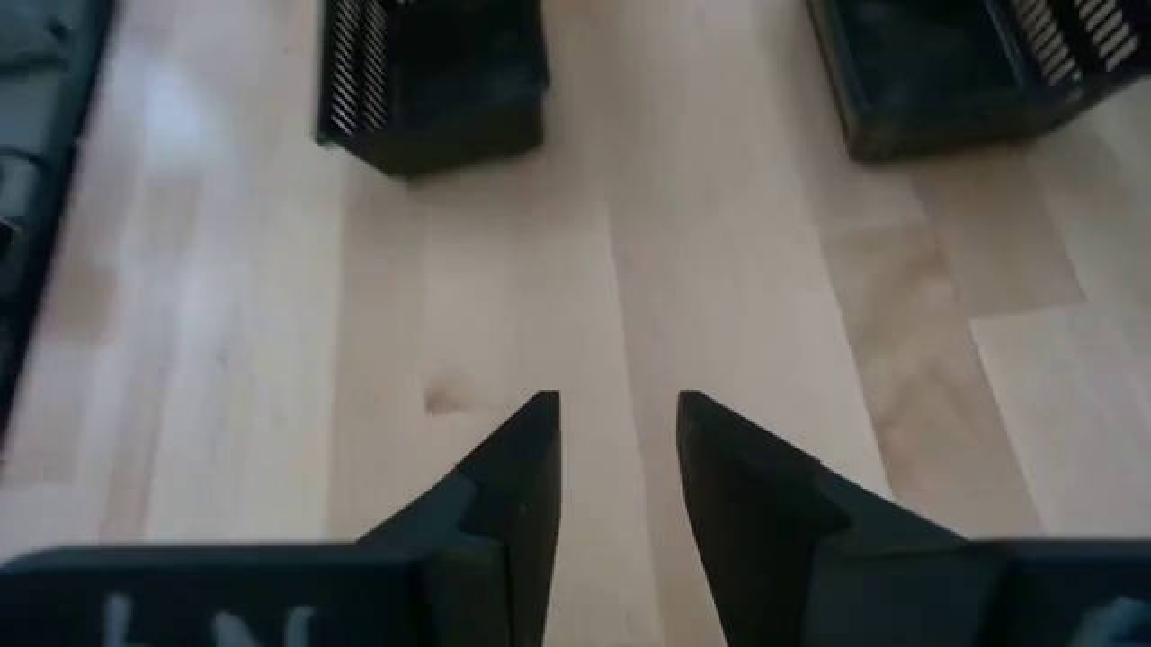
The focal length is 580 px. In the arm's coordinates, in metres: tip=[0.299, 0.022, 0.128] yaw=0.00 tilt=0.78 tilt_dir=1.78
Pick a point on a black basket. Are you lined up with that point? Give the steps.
Black basket: at (434, 65)
Going straight down, the gripper lands at: (674, 498)
Gap right in the image ~ -0.119 m
Gap up in the image ~ 0.238 m
Image right, in the arm's axes = (cos(yaw), sin(yaw)) = (cos(0.00), sin(0.00)) = (1.000, 0.000)
Image up, in the arm's axes = (-sin(yaw), cos(yaw)) = (0.000, 1.000)
Move = gap right * image right + gap up * image up = -0.119 * (1.000, 0.000) + 0.238 * (0.000, 1.000) = (-0.119, 0.238) m
Goal = tip + move = (0.299, 0.022) + (-0.119, 0.238) = (0.180, 0.260) m
Distance to move = sqrt((-0.119)**2 + 0.238**2) = 0.266 m
Lined up (within 0.02 m)? 0.266 >= 0.02, so no
